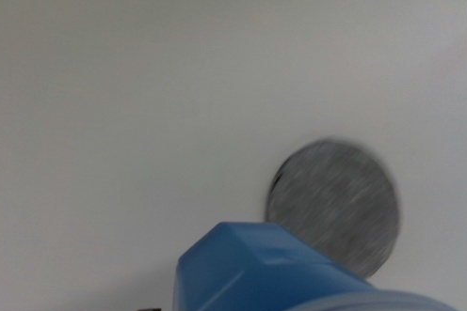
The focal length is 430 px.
The cup mat width?
That'd be about 9.0 cm.
